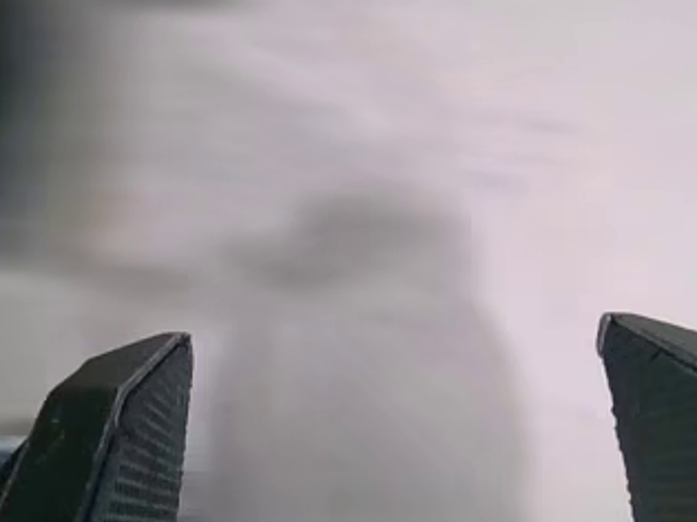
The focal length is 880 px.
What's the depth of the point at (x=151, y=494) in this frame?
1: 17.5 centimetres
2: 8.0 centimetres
2: 8.0 centimetres
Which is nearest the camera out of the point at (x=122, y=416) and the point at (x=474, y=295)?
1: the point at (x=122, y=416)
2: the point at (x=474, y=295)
1: the point at (x=122, y=416)
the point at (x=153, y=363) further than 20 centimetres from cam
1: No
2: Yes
1: No
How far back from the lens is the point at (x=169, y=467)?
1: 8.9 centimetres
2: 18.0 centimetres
1: 8.9 centimetres
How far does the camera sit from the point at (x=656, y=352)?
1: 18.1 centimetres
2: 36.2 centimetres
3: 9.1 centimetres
3: 9.1 centimetres
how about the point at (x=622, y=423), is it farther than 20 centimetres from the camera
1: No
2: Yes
1: No
